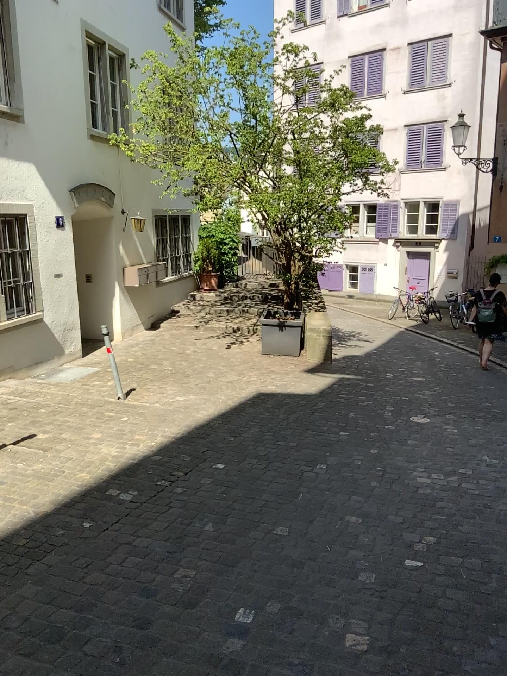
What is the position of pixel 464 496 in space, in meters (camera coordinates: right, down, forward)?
(1.39, 1.06, 3.72)

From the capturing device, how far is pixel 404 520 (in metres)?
3.37

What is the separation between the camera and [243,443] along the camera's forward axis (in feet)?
15.8

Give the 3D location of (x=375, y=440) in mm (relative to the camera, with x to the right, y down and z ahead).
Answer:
(1046, 912, 4887)

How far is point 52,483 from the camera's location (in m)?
3.89

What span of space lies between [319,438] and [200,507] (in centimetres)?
169

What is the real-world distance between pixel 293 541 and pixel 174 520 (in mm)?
739

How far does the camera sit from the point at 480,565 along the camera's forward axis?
286 cm

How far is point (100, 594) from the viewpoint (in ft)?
8.50

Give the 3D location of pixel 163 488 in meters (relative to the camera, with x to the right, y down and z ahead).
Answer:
(-0.62, 1.04, 3.84)

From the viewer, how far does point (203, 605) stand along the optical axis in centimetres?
251

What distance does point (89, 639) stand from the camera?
7.45 ft

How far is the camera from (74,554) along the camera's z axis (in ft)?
9.66

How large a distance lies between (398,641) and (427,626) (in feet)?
0.59

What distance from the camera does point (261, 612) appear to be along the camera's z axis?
2.45 m
